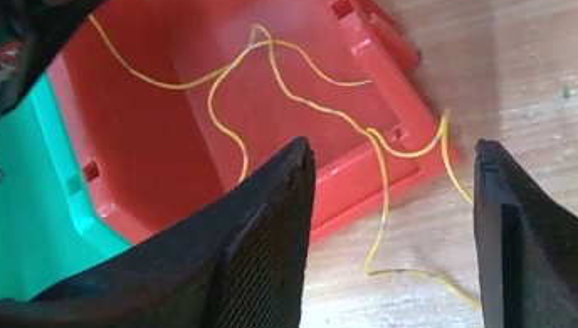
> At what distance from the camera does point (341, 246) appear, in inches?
12.7 inches
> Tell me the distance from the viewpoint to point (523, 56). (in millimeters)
291 millimeters
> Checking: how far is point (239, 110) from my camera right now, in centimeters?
34.9 centimeters
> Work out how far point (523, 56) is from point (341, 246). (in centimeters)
11.3 centimeters
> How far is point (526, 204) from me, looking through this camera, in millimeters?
103 millimeters
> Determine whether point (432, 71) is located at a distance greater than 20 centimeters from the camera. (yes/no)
yes
